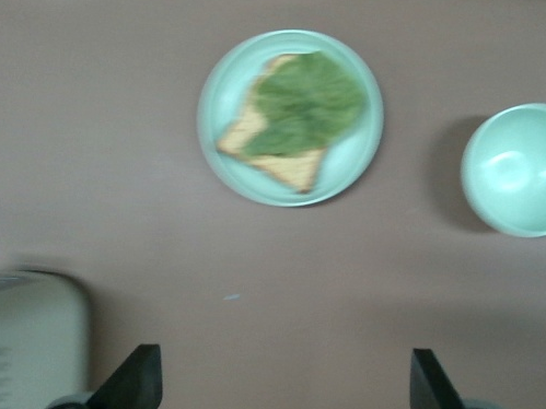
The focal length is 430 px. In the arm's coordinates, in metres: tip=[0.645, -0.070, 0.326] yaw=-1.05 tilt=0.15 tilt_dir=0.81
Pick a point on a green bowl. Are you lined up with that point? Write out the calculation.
Green bowl: at (533, 168)
Going straight down, the gripper lands at: (317, 280)
Offset right in the image ~ 0.246 m
Offset up in the image ~ 0.121 m
Image right, in the arm's axes = (cos(yaw), sin(yaw)) = (cos(-1.05), sin(-1.05)) = (0.498, -0.867)
Image up, in the arm's axes = (-sin(yaw), cos(yaw)) = (0.867, 0.498)
Move = offset right * image right + offset up * image up = 0.246 * (0.498, -0.867) + 0.121 * (0.867, 0.498) = (0.227, -0.153) m
Goal = tip + move = (0.645, -0.070) + (0.227, -0.153) = (0.872, -0.223) m
Length of the move = sqrt(0.227**2 + (-0.153)**2) = 0.274 m
Lined up (within 0.02 m)? 0.274 >= 0.02, so no
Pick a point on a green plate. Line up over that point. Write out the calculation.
Green plate: at (220, 108)
Going straight down, the gripper lands at: (317, 280)
Offset right in the image ~ -0.105 m
Offset up in the image ~ 0.199 m
Image right, in the arm's axes = (cos(yaw), sin(yaw)) = (cos(-1.05), sin(-1.05)) = (0.498, -0.867)
Image up, in the arm's axes = (-sin(yaw), cos(yaw)) = (0.867, 0.498)
Move = offset right * image right + offset up * image up = -0.105 * (0.498, -0.867) + 0.199 * (0.867, 0.498) = (0.120, 0.190) m
Goal = tip + move = (0.645, -0.070) + (0.120, 0.190) = (0.765, 0.120) m
Length of the move = sqrt(0.120**2 + 0.190**2) = 0.225 m
Lined up before the move (within 0.02 m)? 0.225 >= 0.02, so no
